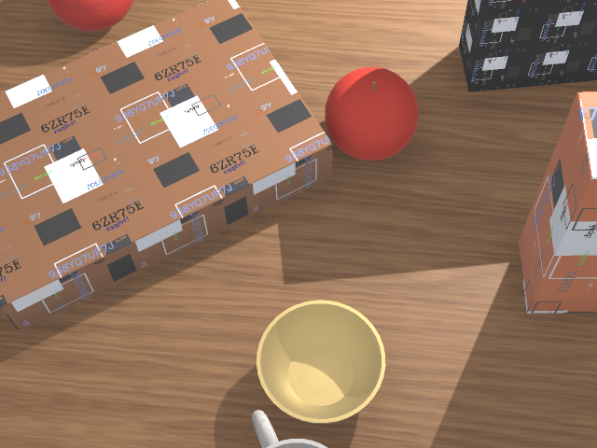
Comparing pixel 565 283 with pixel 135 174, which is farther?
pixel 135 174

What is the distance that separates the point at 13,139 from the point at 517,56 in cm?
44.4

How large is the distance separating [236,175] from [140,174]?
3.16 inches

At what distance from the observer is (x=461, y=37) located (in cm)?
96.4

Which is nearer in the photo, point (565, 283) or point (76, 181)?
point (565, 283)

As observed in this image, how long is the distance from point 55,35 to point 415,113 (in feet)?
1.193

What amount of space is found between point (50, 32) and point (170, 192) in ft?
0.840

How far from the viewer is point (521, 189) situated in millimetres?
907

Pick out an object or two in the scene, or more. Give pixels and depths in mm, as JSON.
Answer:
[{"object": "bowl", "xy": [321, 361], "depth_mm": 833}]

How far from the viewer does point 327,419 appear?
776 mm

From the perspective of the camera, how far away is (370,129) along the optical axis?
0.864m

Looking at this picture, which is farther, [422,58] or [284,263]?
[422,58]

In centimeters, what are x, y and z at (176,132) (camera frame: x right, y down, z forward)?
(-10.4, -7.8, 87.4)

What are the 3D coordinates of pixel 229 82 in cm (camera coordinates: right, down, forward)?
(-6.1, -12.3, 89.6)

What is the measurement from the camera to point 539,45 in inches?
35.41

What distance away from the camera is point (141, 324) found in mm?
855

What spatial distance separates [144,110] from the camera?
884 mm

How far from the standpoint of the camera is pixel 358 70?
888 millimetres
